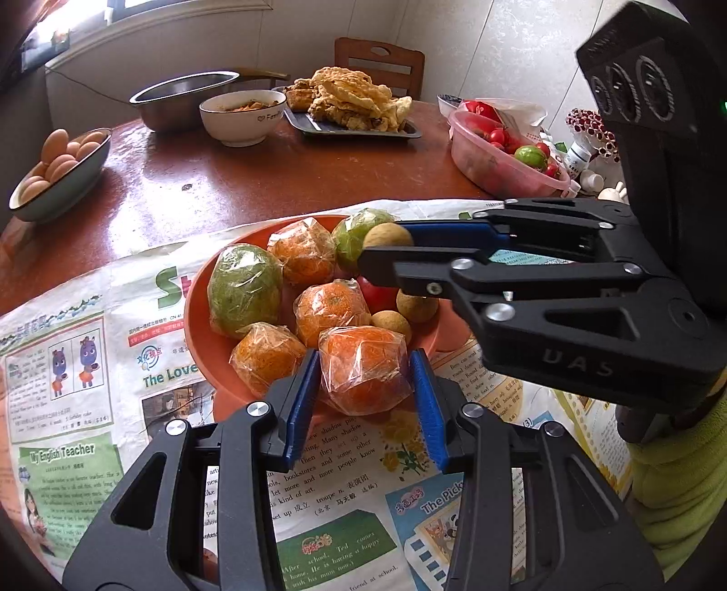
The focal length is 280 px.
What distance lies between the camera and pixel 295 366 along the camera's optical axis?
11.9 centimetres

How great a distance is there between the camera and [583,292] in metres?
0.065

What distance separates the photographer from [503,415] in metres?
0.159

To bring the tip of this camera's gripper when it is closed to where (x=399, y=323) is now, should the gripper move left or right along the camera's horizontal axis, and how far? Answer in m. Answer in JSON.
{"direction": "right", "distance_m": 0.020}

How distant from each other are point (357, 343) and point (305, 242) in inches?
3.19

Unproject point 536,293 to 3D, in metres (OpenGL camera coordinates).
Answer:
(0.052, 0.000, -0.073)

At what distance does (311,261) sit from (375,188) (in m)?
0.162

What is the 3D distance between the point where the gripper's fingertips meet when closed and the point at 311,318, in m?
0.034

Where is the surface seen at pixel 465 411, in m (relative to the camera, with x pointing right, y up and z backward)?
(0.031, -0.036, -0.076)

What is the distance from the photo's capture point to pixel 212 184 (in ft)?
0.793

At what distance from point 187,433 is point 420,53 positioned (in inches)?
53.30

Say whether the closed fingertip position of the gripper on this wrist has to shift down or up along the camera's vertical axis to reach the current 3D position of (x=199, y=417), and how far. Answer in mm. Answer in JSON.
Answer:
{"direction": "down", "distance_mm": 33}

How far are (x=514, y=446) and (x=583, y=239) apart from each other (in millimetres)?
96

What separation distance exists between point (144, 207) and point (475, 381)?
1.073ft

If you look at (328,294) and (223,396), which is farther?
(328,294)

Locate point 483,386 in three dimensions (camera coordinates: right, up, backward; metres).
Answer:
(0.081, -0.064, -0.170)

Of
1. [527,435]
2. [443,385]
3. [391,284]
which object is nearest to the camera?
[527,435]

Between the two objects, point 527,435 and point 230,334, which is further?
point 230,334

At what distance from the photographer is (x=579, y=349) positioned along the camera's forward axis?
0.050 meters

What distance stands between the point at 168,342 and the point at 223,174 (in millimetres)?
198

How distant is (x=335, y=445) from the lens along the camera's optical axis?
0.132 meters

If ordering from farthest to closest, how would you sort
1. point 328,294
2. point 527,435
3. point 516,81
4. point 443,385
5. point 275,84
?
1. point 275,84
2. point 516,81
3. point 328,294
4. point 443,385
5. point 527,435

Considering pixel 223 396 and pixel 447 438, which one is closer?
pixel 447 438

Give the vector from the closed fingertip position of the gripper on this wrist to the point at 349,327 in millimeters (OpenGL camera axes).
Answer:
(-6, 19, 7)

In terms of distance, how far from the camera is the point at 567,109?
1.817ft

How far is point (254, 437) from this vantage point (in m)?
0.067

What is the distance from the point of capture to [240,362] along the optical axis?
0.115 meters
